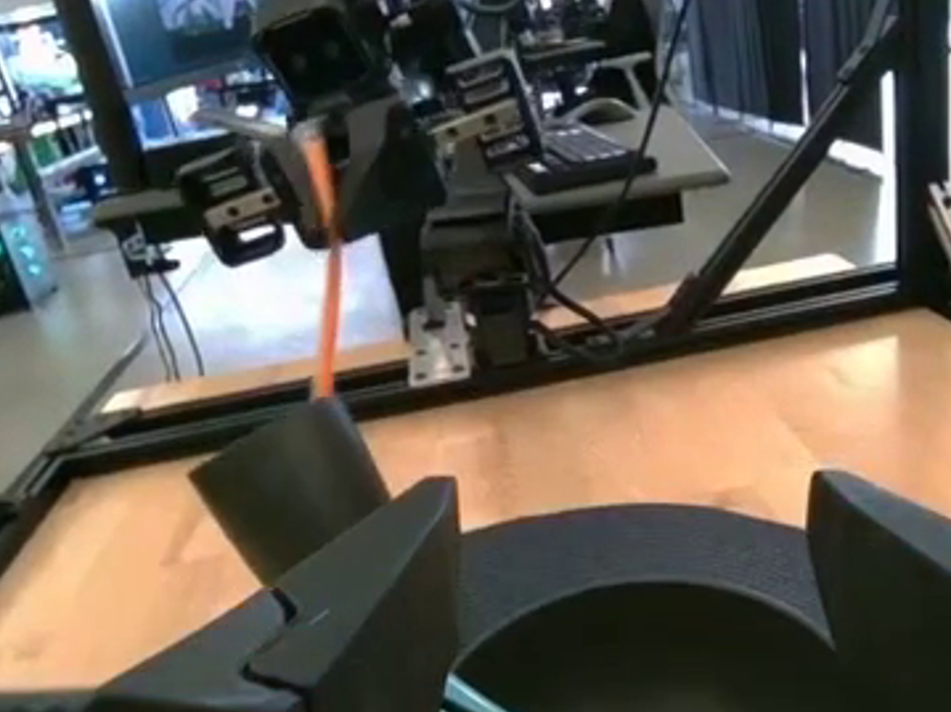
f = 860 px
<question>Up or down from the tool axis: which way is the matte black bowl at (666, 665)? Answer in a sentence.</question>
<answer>For pointing at the matte black bowl at (666, 665), the required vertical shift in gripper coordinates is down.</answer>
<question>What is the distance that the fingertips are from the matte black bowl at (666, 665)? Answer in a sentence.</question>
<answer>The separation between the fingertips and the matte black bowl at (666, 665) measures 25.0 centimeters.</answer>
